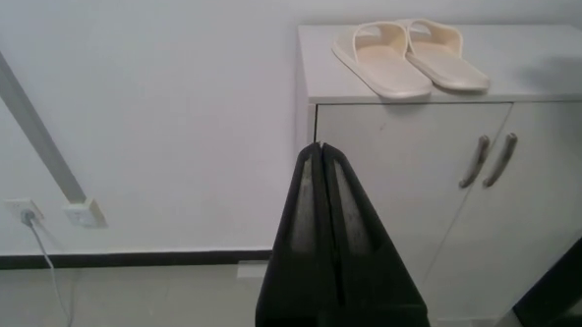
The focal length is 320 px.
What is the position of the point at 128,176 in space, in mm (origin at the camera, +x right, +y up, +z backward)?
(-352, -28, -692)

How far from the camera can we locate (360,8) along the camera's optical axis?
0.518 meters

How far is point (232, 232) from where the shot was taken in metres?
0.827

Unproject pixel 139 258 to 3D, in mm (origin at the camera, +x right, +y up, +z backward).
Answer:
(-410, -258, -859)

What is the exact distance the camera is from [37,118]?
592 mm

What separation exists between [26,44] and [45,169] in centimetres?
26.9

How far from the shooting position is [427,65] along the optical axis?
1.189 ft

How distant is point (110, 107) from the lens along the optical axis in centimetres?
59.0

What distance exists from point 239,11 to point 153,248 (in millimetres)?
649

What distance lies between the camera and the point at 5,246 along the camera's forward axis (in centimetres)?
81.9

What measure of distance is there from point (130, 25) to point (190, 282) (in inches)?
25.49

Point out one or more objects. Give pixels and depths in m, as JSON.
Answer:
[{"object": "cabinet", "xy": [394, 155], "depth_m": 0.385}]

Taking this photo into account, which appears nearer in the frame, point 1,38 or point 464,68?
point 464,68

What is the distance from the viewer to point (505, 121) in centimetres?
36.8

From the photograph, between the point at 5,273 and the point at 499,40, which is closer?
the point at 499,40

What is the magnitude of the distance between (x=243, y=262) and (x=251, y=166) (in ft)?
1.157

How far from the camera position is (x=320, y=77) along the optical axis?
0.360 meters

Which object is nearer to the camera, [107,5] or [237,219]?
[107,5]
